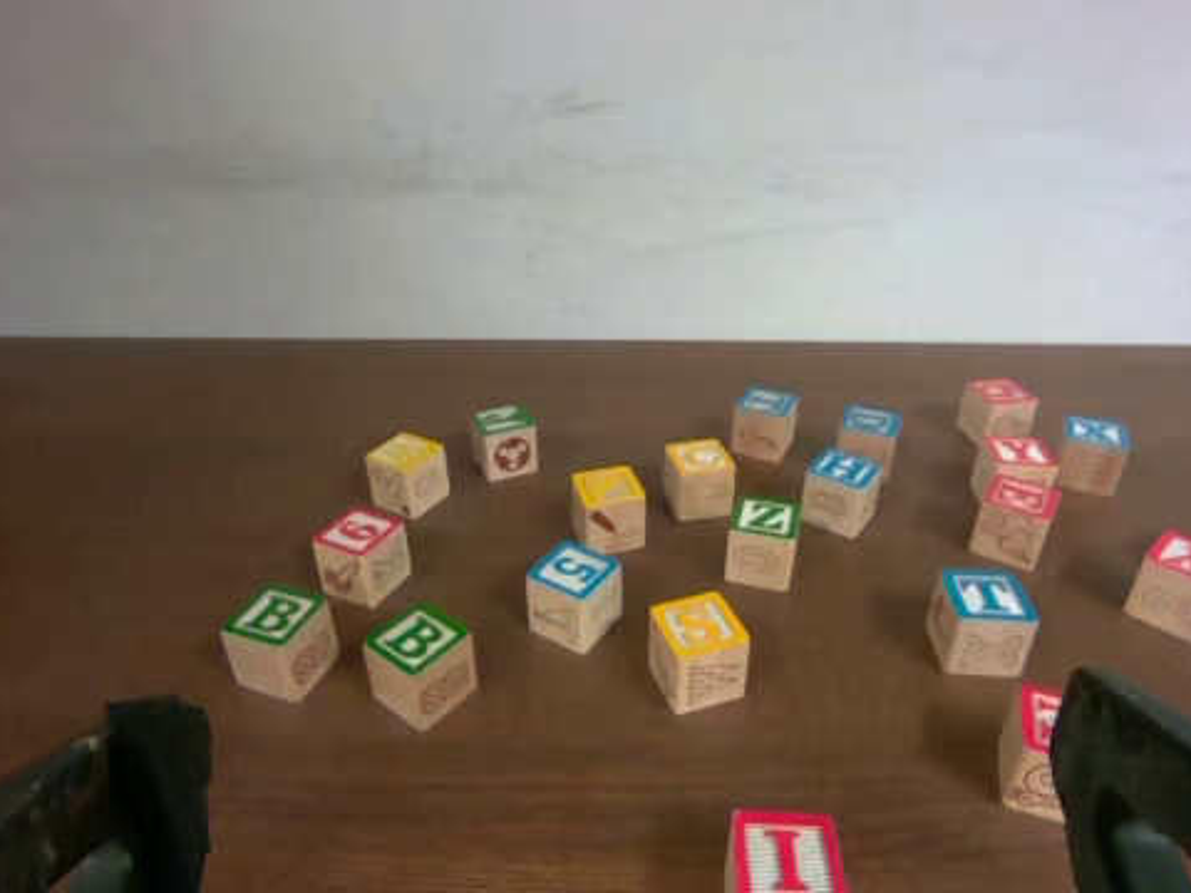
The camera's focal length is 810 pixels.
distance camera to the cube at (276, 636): 30.4 centimetres
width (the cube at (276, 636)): 4.7 centimetres
